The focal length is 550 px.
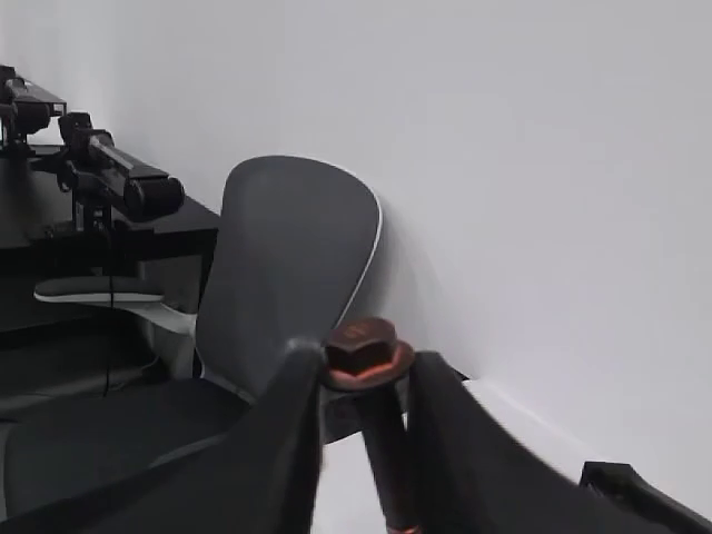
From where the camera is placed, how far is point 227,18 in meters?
1.284

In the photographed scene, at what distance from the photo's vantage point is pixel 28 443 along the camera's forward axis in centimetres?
105.1

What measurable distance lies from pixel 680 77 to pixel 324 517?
60.8cm

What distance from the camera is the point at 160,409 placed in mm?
1196

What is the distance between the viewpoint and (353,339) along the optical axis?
4.30 inches

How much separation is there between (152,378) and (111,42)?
1126 millimetres

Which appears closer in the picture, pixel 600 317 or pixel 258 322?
pixel 600 317

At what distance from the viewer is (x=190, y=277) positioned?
4.644ft

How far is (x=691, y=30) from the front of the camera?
588mm

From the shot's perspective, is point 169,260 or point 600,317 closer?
point 600,317

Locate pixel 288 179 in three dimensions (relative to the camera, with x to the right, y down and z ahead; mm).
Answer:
(-140, -130, 1121)

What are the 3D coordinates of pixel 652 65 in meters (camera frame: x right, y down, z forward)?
(0.331, -0.200, 0.622)

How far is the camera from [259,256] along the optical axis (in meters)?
1.116

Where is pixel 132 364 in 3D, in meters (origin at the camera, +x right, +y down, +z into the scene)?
(-0.777, 0.420, 1.919)

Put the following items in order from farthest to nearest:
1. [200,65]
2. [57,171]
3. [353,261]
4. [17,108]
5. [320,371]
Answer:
[17,108] → [200,65] → [57,171] → [353,261] → [320,371]

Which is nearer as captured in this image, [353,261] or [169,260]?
[353,261]

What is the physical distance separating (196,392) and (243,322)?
0.872 ft

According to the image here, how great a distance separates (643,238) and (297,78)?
729mm

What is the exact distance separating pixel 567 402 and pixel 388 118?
524 millimetres

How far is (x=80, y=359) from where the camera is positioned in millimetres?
1904

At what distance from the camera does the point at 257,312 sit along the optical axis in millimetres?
1100

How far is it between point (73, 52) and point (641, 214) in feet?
7.105

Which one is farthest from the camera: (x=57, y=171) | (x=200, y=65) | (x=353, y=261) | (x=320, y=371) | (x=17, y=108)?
(x=17, y=108)
